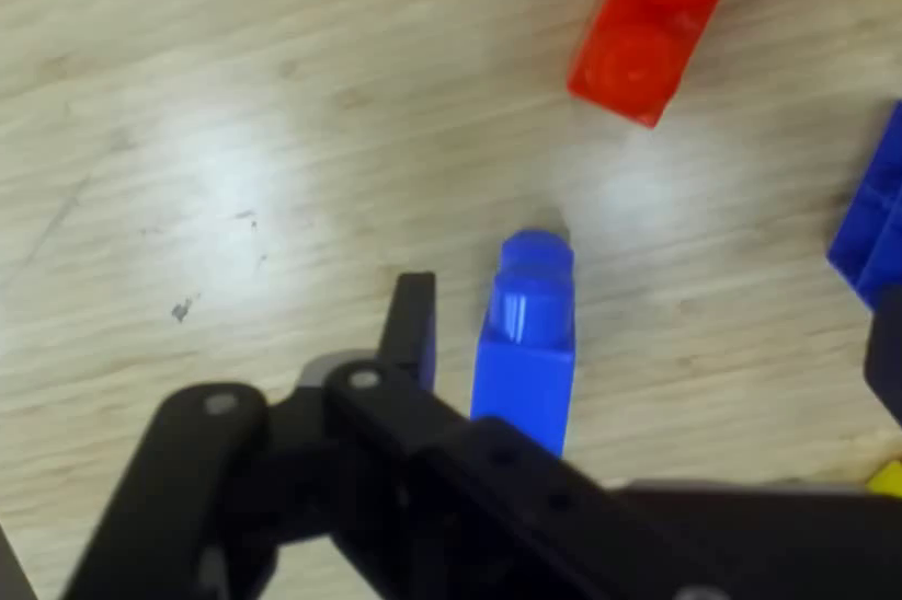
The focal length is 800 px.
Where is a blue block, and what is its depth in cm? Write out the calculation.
Location: (525, 385)
Edges: (480, 334), (575, 346)
Apparent size = √((575 - 480)² + (346 - 334)²) = 96 px
Actual size ≈ 2.9 cm
Depth = focal length × actual size / apparent size = 800 × 2.9 / 96 = 24.2 cm
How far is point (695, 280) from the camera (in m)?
0.307
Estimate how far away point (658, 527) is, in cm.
7.9
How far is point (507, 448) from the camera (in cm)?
9.3
